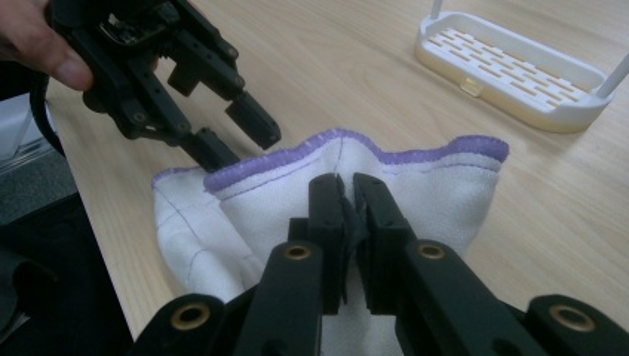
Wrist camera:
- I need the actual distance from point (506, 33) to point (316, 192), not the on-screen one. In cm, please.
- Around 29.8 cm.
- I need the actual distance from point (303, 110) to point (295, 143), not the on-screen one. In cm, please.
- Around 3.9 cm.
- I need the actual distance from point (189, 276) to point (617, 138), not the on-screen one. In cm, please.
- Around 31.1 cm.
